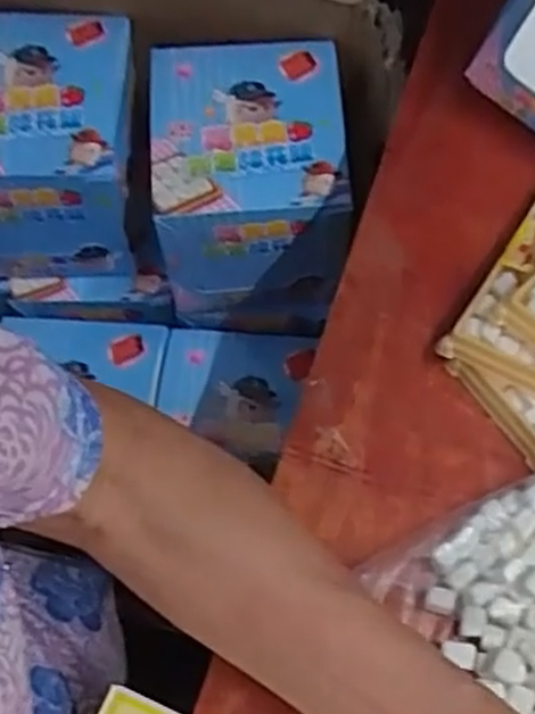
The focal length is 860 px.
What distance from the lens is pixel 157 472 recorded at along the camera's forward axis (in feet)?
1.154

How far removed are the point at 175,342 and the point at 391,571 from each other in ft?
1.280

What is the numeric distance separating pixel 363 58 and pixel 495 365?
34.3cm

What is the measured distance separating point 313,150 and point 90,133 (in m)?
0.168

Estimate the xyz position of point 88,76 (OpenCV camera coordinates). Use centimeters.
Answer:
(-14.0, -22.0, 70.1)

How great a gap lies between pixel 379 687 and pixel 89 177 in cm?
46.8

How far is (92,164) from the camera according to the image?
0.662 m

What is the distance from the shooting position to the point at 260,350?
732 mm

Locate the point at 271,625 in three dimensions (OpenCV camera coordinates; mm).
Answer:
(2, 107, 336)

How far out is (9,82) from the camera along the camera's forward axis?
2.248 ft

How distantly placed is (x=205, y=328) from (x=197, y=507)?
1.369ft

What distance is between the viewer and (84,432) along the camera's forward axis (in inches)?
13.01

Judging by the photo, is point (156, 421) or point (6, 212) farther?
point (6, 212)

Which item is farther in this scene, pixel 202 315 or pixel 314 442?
pixel 202 315

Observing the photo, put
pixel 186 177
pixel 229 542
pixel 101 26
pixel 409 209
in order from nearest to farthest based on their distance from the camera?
1. pixel 229 542
2. pixel 409 209
3. pixel 186 177
4. pixel 101 26

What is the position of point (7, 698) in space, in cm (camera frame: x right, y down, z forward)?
(-10.3, 13.6, 34.2)

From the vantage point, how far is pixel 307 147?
2.101ft

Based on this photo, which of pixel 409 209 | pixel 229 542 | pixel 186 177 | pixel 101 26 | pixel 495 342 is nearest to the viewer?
pixel 229 542

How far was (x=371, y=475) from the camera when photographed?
0.445 meters

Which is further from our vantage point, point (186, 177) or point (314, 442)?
point (186, 177)

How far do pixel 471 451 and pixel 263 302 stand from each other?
34.0cm

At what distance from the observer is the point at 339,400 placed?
1.524 ft

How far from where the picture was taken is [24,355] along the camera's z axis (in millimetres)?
313
